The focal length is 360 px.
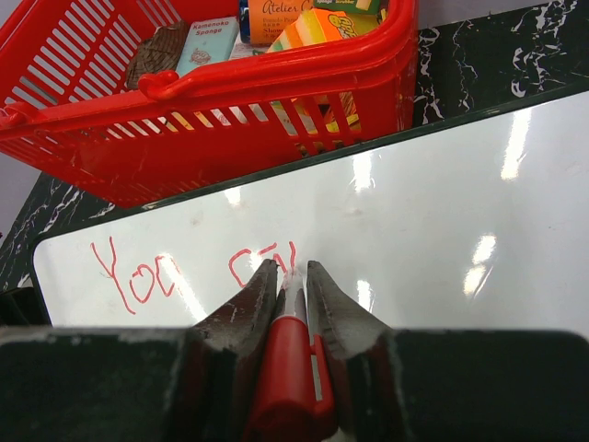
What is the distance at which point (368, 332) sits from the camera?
0.076 metres

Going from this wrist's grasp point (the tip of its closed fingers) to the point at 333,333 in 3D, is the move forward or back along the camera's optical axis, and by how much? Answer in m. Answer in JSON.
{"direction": "back", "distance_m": 0.074}

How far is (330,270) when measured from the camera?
21.2cm

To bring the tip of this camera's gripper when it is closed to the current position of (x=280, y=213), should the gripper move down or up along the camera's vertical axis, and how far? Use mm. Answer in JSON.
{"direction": "up", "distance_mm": 26}

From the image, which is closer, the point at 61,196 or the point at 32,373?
the point at 32,373

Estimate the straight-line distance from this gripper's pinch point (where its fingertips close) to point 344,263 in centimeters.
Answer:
6.7

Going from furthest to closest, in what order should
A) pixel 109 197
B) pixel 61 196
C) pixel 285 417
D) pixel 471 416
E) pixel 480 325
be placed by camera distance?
pixel 61 196 > pixel 109 197 > pixel 480 325 > pixel 285 417 > pixel 471 416

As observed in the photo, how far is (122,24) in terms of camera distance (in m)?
0.510

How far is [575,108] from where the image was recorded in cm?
16.6

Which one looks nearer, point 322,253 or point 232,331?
point 232,331

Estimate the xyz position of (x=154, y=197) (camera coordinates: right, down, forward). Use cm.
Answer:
(-17.4, -3.3, 43.4)

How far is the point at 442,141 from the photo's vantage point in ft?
0.606

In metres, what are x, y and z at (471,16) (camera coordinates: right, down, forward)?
(0.226, -0.272, 0.465)

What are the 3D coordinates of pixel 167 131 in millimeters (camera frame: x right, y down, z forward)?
(-103, -73, 282)

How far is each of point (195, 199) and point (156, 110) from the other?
6.6 cm

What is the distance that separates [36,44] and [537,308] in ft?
1.778

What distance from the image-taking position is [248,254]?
227mm

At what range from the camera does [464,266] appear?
0.190 metres

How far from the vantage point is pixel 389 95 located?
20.6 centimetres

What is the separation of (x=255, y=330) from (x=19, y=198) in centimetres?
82.0

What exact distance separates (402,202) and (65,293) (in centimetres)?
25.6

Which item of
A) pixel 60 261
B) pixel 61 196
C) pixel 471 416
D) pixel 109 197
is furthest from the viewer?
pixel 61 196

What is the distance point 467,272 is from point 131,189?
14.65 inches

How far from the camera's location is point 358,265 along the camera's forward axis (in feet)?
0.679

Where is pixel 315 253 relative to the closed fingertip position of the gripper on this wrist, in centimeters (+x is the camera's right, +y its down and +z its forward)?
(1.2, -0.2, 6.5)

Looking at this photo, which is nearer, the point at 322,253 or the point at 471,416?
the point at 471,416

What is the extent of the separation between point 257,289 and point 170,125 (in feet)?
0.696
